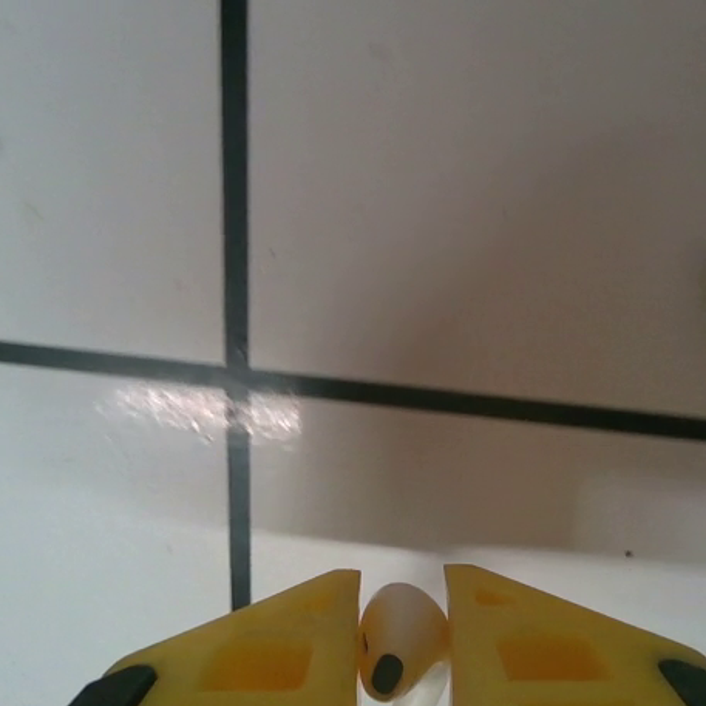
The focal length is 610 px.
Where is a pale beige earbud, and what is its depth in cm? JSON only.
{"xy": [405, 626], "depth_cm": 8.2}
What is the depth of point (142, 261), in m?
0.09
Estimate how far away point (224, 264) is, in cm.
9.0
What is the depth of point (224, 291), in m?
0.09
